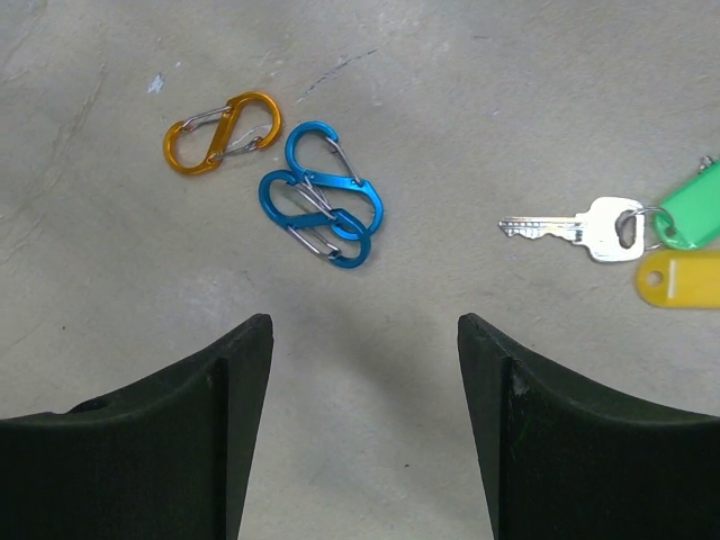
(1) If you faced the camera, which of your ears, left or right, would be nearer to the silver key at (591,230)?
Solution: left
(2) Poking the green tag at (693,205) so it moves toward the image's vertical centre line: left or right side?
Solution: right
